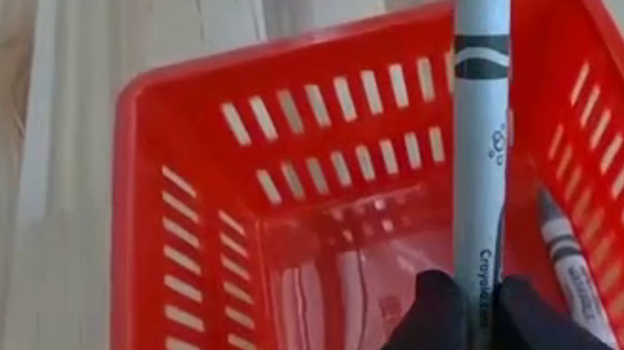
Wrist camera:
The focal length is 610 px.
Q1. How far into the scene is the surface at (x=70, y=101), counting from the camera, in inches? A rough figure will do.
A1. 9

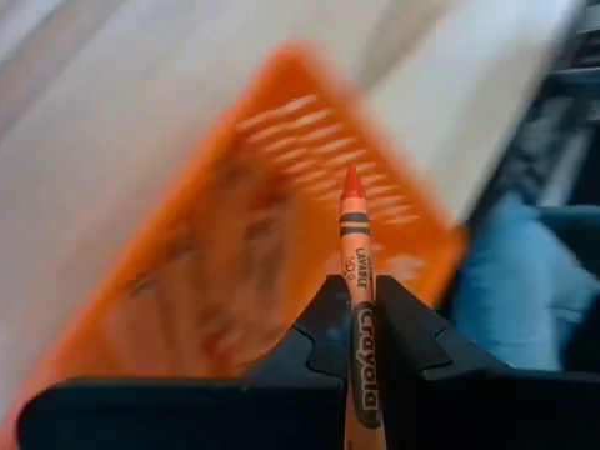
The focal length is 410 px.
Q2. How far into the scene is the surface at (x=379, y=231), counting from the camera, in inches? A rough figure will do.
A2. 7

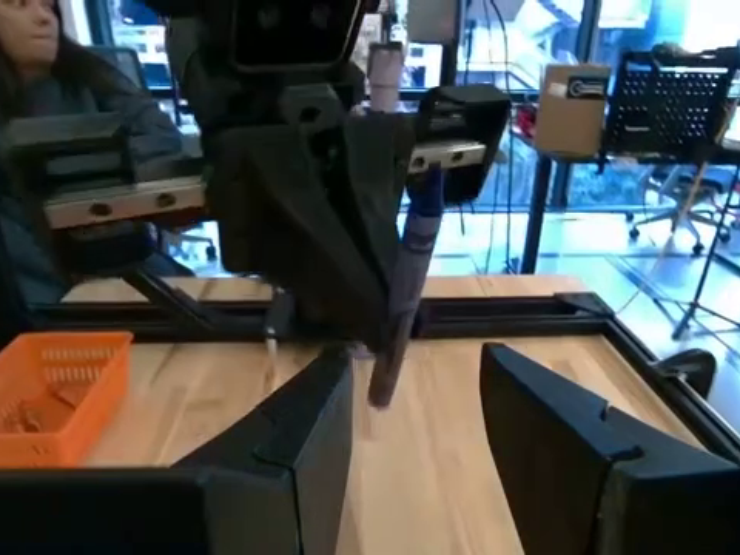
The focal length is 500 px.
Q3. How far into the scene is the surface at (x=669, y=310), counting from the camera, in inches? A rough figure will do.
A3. 101

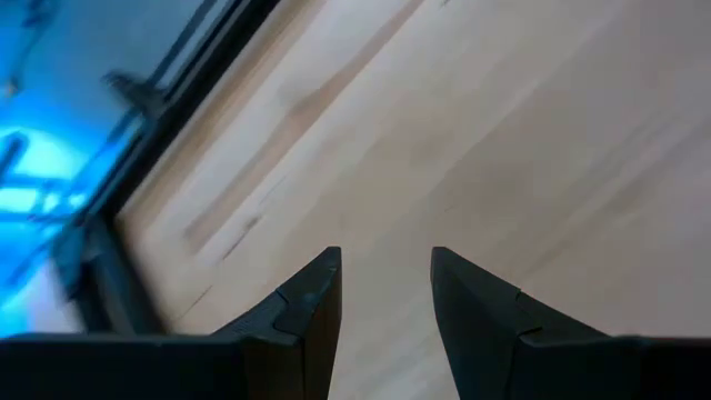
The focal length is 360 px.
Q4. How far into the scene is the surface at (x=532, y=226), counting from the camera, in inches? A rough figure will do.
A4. 7

